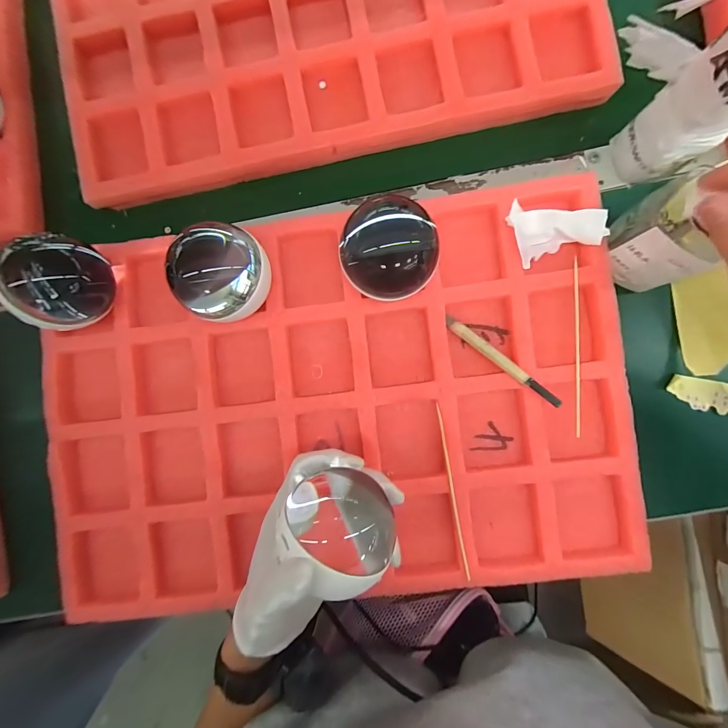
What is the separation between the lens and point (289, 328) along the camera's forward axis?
30.6 cm

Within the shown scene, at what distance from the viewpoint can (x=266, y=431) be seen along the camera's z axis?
0.304 meters

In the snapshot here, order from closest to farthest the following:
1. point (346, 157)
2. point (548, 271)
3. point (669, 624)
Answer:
1. point (548, 271)
2. point (346, 157)
3. point (669, 624)

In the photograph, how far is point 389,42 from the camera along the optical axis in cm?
32.0

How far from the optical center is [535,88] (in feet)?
1.029

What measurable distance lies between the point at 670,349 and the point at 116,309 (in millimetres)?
501

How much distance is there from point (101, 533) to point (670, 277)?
511 millimetres

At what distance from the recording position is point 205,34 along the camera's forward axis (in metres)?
0.327

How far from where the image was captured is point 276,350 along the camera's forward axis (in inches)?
12.04

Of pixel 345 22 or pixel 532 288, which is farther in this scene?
pixel 345 22

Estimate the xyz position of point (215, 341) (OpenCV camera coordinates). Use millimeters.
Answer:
(-132, -20, 312)

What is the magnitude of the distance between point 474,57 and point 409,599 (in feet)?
1.804

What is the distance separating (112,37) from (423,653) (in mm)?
672

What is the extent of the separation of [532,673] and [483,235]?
359mm

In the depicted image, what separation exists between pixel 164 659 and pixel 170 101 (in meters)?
1.341

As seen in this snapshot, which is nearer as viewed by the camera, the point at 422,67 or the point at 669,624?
the point at 422,67

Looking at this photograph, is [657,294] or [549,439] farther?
[657,294]

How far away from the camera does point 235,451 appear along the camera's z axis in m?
0.308

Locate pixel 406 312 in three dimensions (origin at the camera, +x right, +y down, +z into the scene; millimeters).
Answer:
(37, -46, 311)

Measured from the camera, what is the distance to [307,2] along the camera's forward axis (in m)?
0.326

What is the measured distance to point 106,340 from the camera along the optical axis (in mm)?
308

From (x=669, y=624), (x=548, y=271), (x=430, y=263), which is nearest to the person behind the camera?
(x=430, y=263)

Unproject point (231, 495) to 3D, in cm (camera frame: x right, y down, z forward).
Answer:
(-11.6, 11.5, 30.5)
